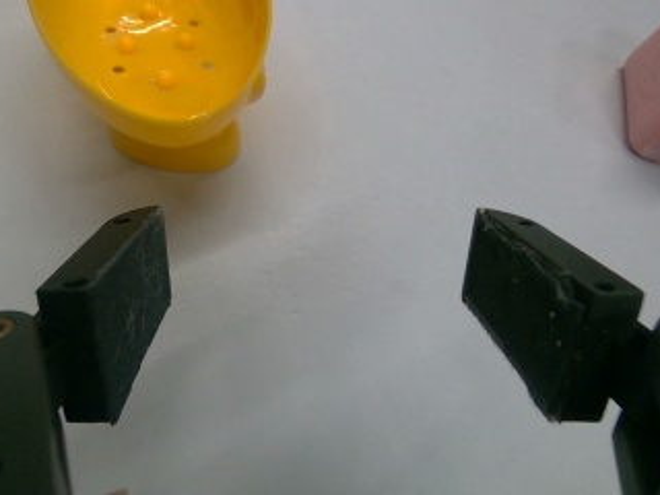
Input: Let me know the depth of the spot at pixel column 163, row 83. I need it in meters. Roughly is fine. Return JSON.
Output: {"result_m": 0.15}
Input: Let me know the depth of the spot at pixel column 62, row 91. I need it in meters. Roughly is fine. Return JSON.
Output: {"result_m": 0.17}
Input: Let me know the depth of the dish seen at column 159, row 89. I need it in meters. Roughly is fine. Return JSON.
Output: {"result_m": 0.15}
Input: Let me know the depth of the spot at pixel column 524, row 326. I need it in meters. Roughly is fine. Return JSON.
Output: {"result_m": 0.09}
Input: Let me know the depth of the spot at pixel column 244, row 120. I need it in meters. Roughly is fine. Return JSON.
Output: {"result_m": 0.19}
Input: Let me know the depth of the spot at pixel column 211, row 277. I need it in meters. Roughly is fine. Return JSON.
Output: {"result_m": 0.15}
